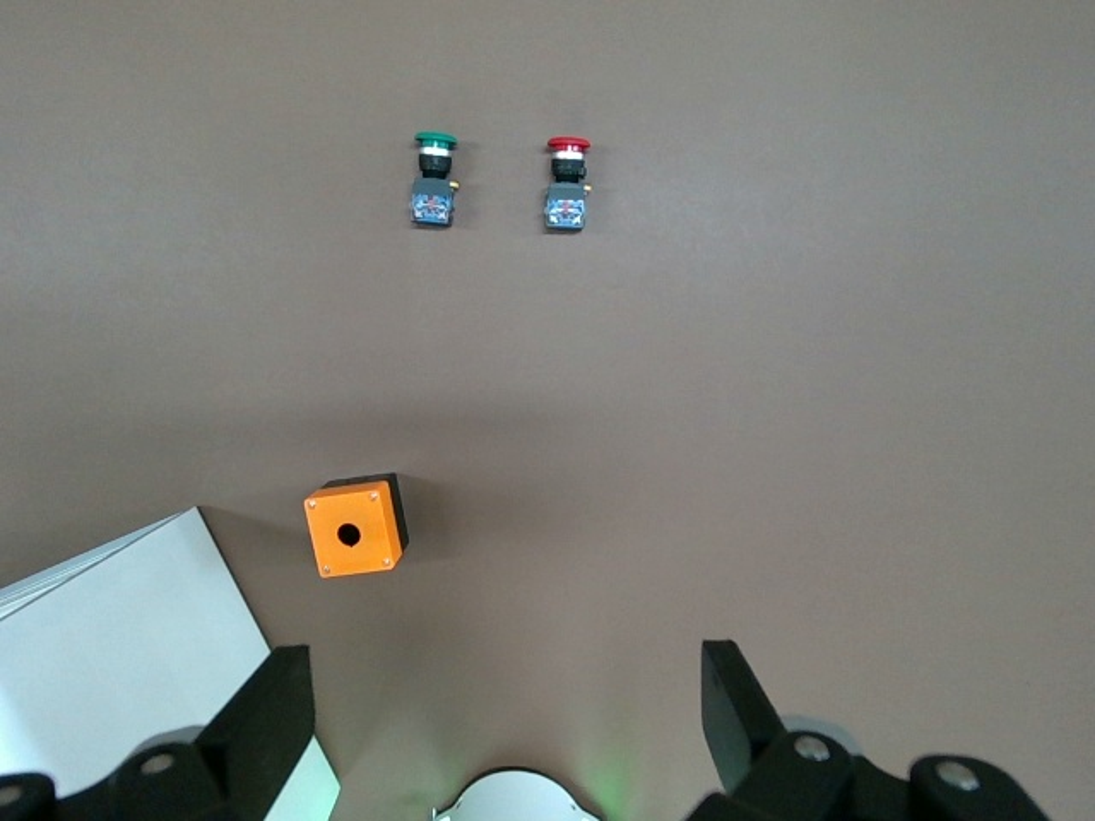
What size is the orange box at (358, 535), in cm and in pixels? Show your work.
True size ≈ 8.8 cm
Endpoints: (348, 480), (365, 572)
Size in pixels = √((365 - 348)² + (572 - 480)²) = 94 px
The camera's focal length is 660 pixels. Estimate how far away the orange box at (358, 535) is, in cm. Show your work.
Distance = focal length · true size / size in pixels = 660 · 8.8 / 94 = 61.8 cm
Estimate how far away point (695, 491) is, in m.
0.659
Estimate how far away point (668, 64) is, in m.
0.588
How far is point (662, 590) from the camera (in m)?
0.680
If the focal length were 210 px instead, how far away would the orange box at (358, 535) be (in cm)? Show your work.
Distance = focal length · true size / size in pixels = 210 · 8.8 / 94 = 19.7 cm
